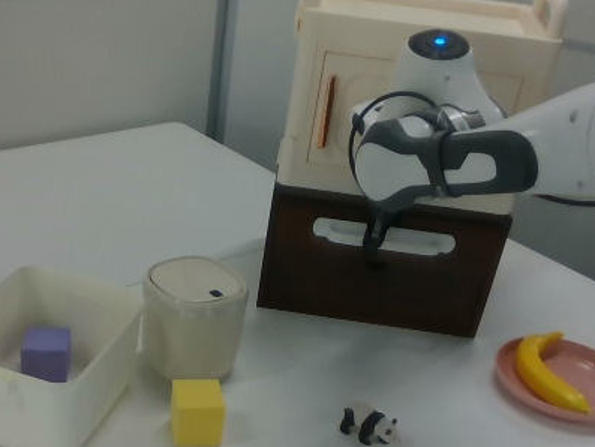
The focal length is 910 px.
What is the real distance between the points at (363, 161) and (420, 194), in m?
0.083
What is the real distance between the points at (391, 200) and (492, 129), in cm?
16.0
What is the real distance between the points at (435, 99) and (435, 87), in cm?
1.6
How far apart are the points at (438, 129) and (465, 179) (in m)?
0.118
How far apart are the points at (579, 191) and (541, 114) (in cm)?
7.8
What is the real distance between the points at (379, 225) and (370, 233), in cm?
1.6
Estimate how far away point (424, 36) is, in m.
1.040
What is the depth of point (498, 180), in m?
0.870
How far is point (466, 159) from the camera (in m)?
0.891
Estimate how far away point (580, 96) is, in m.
0.818
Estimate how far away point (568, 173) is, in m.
0.826
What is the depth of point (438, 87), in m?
1.028
